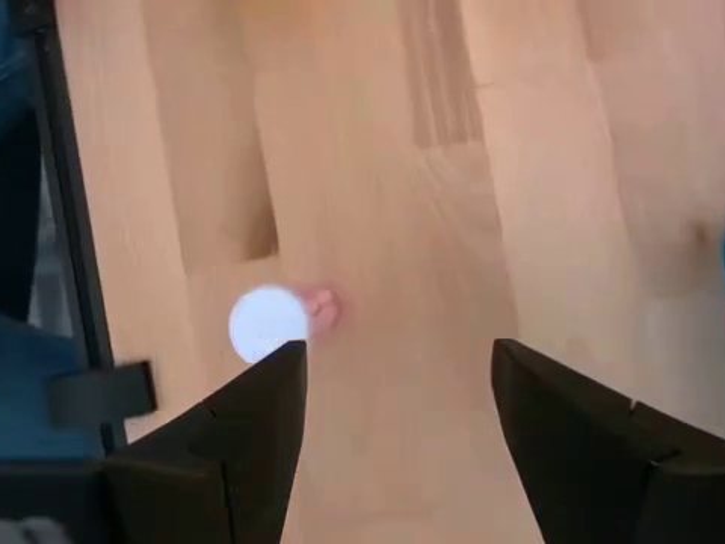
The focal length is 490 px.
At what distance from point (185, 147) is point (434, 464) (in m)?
0.18

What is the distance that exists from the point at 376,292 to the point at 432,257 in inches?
1.08

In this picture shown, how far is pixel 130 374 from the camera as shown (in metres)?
0.22

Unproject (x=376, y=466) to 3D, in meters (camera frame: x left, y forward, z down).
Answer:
(-0.006, 0.208, 0.082)

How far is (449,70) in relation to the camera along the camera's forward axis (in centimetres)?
20.1

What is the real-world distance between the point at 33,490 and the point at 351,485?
191 mm

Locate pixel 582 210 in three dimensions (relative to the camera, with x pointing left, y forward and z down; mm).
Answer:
(-86, 194, -24)

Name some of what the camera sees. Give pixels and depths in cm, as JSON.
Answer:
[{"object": "small pink bottle", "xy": [277, 321], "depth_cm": 15.2}]

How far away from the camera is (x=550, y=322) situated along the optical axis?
0.20m

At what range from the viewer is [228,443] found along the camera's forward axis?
6.1cm

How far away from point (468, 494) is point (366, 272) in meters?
0.10

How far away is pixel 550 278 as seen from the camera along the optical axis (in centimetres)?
19.6

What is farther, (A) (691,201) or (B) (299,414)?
(A) (691,201)

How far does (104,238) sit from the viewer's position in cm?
22.8

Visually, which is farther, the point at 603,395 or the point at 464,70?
the point at 464,70

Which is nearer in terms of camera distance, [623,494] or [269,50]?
[623,494]

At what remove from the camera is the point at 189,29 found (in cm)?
22.0

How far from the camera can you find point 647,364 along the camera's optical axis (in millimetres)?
190
